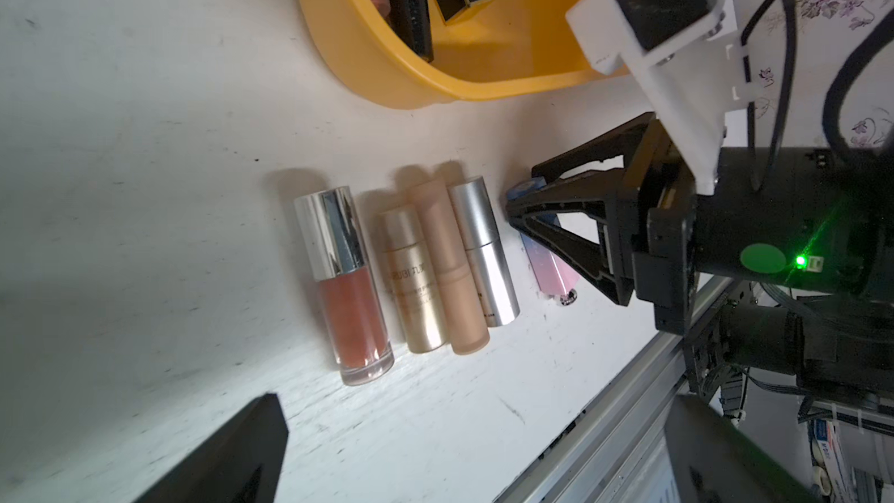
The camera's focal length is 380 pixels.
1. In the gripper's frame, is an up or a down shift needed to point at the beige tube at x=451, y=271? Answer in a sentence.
Go down.
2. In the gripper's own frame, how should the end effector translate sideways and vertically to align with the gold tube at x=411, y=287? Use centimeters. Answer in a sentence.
Go 3.6 cm to the left and 2.5 cm down.
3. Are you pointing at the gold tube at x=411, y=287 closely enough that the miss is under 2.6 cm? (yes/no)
no
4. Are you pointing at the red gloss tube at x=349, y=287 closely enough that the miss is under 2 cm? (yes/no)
no
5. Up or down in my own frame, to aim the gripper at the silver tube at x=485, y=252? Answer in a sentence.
Move down.
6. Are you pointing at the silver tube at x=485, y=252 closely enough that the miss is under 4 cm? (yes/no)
yes
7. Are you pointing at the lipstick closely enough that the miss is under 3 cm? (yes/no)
no
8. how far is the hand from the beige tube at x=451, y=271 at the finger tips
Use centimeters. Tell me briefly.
About 9.6 cm.
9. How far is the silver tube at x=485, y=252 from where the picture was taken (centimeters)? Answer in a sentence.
It's about 20.0 cm away.
